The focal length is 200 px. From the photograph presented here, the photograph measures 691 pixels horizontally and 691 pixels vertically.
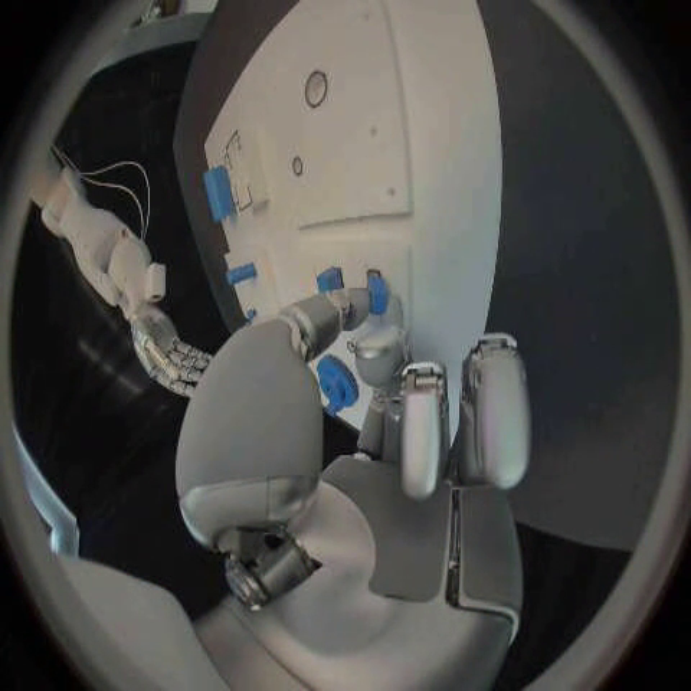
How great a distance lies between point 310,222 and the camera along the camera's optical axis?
0.146 m

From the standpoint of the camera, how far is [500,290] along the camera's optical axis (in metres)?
0.095

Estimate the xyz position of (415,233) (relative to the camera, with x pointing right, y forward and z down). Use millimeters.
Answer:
(43, 108, -55)

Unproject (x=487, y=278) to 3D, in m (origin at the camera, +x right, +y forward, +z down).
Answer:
(0.083, 0.094, -0.031)

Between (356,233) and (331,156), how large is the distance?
48 mm

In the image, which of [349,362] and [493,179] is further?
[349,362]

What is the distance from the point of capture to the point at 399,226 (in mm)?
112

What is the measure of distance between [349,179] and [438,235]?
64 millimetres

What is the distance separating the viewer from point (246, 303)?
31.5 centimetres

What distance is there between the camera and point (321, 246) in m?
0.156

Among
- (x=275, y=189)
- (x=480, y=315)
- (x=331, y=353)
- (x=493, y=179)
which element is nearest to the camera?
(x=493, y=179)

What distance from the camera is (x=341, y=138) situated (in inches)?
3.90

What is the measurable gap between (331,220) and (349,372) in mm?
129

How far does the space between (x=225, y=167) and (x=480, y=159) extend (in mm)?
286

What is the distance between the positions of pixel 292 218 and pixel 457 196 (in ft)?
0.447

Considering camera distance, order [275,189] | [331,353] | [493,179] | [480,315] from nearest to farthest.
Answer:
1. [493,179]
2. [480,315]
3. [275,189]
4. [331,353]

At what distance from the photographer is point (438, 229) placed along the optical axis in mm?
99

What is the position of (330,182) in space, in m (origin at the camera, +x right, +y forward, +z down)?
(-0.011, 0.119, -0.092)

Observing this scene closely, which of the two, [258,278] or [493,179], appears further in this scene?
[258,278]

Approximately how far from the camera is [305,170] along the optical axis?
12.6 centimetres

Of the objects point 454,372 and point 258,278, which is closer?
point 454,372

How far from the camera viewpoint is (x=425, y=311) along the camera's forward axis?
0.421 ft
